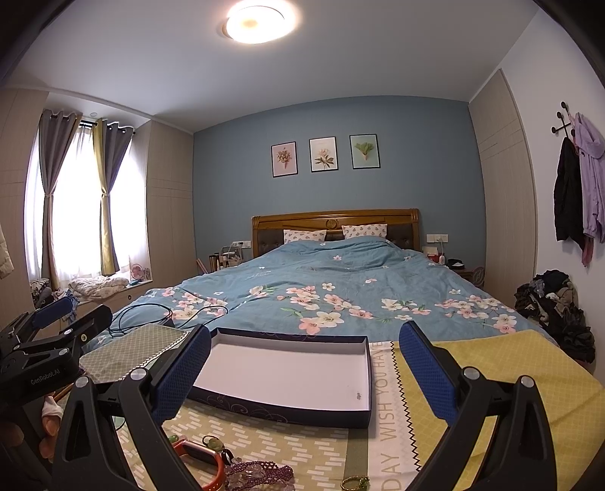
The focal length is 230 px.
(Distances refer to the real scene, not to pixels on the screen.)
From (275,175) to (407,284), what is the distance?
2.00m

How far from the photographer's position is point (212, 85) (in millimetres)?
1687

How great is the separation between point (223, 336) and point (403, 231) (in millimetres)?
2121

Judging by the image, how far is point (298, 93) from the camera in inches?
82.12

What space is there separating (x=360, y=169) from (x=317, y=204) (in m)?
0.61

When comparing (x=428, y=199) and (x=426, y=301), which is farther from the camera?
(x=428, y=199)

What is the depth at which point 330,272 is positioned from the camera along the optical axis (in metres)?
1.37

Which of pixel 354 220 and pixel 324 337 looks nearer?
pixel 324 337

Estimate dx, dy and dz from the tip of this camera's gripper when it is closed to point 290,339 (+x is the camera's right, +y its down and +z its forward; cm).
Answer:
(-2.5, 10.7, 28.1)

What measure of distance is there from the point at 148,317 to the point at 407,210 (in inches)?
91.43

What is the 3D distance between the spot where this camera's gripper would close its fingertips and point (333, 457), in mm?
172

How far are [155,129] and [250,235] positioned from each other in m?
1.85

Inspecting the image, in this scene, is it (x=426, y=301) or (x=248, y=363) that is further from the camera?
(x=426, y=301)

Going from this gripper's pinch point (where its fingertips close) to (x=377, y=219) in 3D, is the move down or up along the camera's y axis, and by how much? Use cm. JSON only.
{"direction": "up", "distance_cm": 45.9}

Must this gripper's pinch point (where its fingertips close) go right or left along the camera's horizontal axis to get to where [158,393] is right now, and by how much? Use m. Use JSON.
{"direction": "left", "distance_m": 0.050}

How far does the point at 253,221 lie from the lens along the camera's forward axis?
2.62m

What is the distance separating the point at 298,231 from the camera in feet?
7.74

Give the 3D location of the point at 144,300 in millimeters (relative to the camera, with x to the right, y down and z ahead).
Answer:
(-804, 199, 958)

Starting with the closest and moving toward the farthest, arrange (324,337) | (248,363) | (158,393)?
(158,393), (248,363), (324,337)

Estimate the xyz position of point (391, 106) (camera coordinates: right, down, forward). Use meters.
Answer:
(0.989, -1.762, 2.070)

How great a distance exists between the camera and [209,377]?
0.32 metres

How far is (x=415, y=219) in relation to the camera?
2.16 meters

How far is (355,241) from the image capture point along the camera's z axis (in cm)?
206.4

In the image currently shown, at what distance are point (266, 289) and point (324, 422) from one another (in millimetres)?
792

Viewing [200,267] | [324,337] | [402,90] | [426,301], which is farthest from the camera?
[200,267]

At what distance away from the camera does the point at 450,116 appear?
1.90 meters

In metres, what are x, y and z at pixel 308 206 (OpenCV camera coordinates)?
(0.048, -0.606, 2.496)
